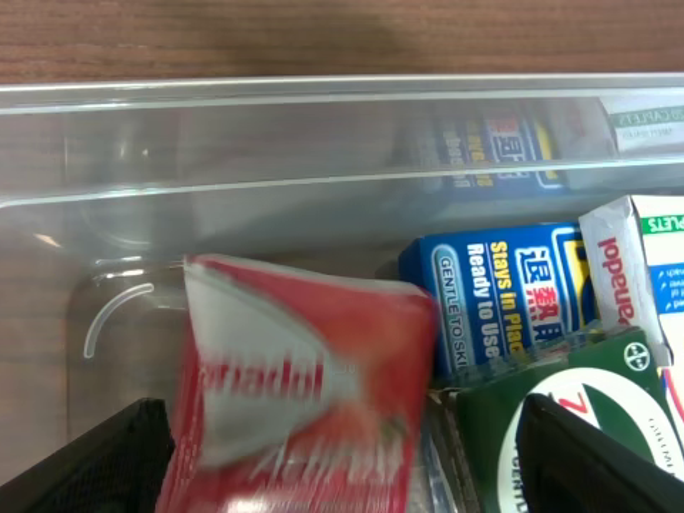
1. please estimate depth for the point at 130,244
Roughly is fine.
16 cm
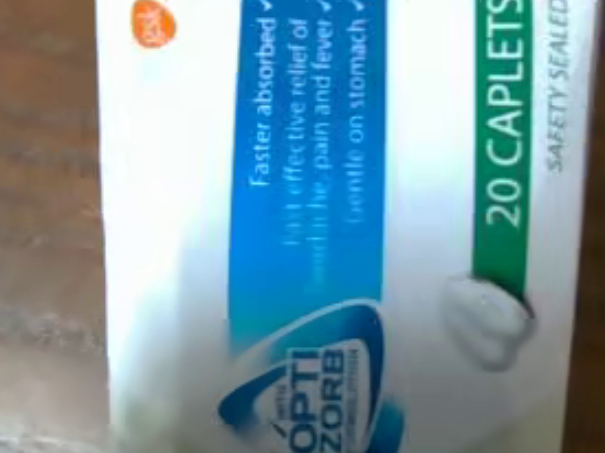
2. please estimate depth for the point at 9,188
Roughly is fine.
10 cm
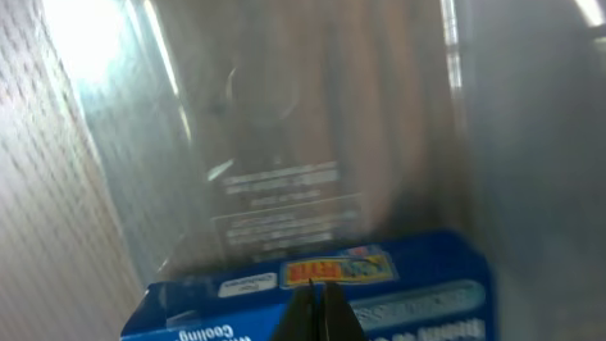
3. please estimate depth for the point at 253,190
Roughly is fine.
13 cm
